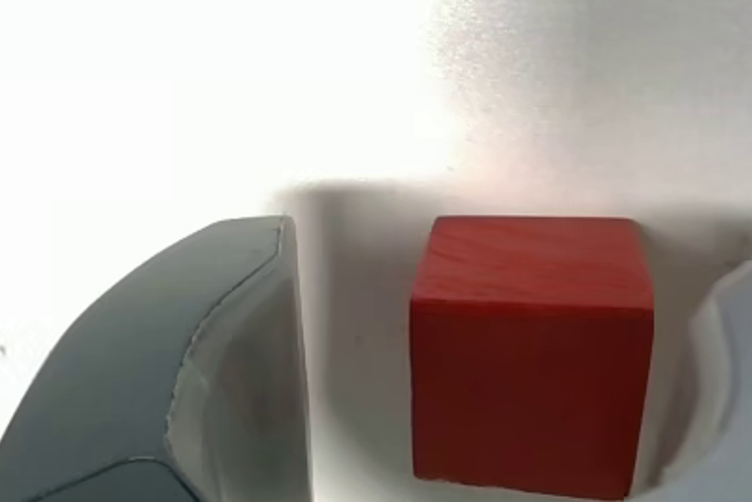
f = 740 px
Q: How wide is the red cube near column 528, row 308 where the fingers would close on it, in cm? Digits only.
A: 3.8
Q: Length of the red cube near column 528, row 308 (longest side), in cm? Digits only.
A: 5.4
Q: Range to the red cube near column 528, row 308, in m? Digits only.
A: 0.120
